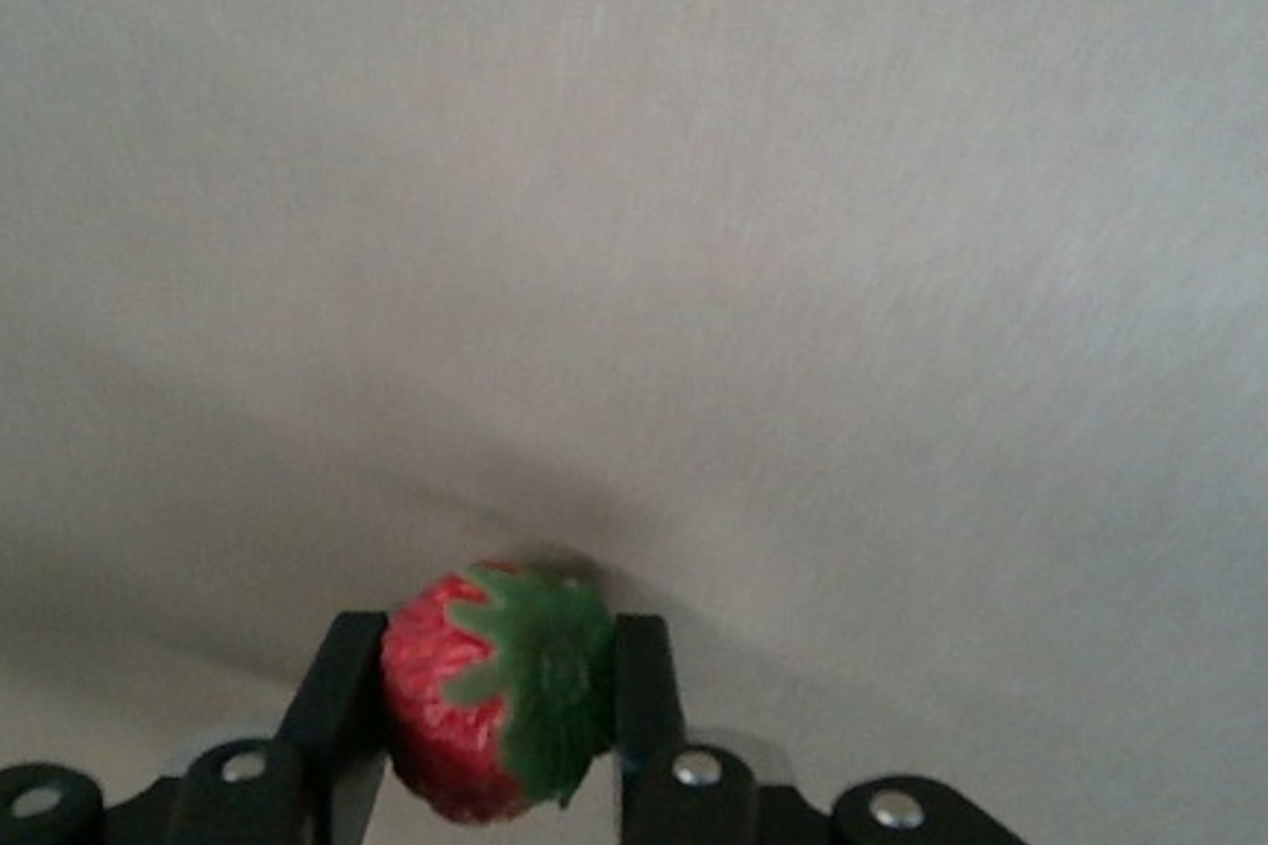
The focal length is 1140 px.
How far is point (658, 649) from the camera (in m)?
0.149
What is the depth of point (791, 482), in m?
0.161
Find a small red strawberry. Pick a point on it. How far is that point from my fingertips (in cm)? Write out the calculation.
Where the fingertips would meet: at (498, 724), depth ≈ 16.4 cm
Small red strawberry: at (474, 708), depth ≈ 13.6 cm
Ahead = object depth - fingertip depth = 13.6 - 16.4 = -2.8 cm
Right of the fingertips ≈ -0.1 cm
Down from the fingertips ≈ -1.3 cm
Total distance = sqrt(ahead^2 + right^2 + down^2) = sqrt((-2.8)^2 + (-0.1)^2 + (-1.3)^2) = 3.1 cm
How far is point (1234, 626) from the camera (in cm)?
16.5
